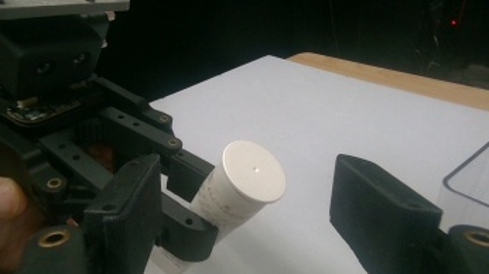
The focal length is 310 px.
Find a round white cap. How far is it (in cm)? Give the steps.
Pixel: (253, 168)
Opposite edges: (228, 146), (279, 197)
Size in the image = sqrt((279 - 228)^2 + (197 - 146)^2) = 72 px
Actual size: about 2.6 cm
Depth = focal length * actual size / size in the image = 310 * 2.6 / 72 = 11.2 cm
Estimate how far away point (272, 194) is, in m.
0.105
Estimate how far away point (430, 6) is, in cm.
152.1
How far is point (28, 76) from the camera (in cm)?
13.3
